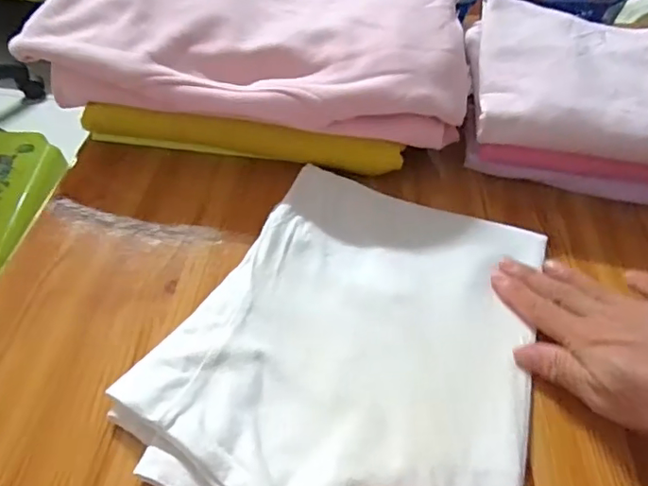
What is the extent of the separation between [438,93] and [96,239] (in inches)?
10.95

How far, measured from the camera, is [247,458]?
0.28m

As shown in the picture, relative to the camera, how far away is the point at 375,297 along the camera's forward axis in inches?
14.31

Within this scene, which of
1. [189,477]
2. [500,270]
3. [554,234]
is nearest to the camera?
[189,477]

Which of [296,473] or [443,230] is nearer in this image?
[296,473]

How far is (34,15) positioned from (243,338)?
31.8cm

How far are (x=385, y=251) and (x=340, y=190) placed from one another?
6.7 centimetres

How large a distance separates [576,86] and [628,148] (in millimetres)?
63

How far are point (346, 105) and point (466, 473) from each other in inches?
10.30

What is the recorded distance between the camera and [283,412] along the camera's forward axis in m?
0.30

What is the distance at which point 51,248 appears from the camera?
382mm

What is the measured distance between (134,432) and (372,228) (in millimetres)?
213

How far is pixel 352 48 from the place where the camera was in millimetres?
433

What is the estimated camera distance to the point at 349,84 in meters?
0.41

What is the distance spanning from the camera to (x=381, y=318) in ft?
1.16

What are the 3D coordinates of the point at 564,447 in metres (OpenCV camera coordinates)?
(0.135, 0.115, 0.310)

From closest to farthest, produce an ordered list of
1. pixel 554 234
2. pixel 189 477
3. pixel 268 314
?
pixel 189 477 → pixel 268 314 → pixel 554 234

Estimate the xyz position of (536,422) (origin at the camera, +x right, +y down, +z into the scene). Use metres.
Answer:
(0.123, 0.104, 0.319)

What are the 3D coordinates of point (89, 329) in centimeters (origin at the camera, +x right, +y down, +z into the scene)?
(-15.1, 5.5, 34.1)

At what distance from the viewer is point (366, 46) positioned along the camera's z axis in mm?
433

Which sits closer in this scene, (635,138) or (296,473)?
(296,473)

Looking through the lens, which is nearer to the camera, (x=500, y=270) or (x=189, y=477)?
(x=189, y=477)

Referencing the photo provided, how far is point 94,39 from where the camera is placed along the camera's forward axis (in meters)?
0.41
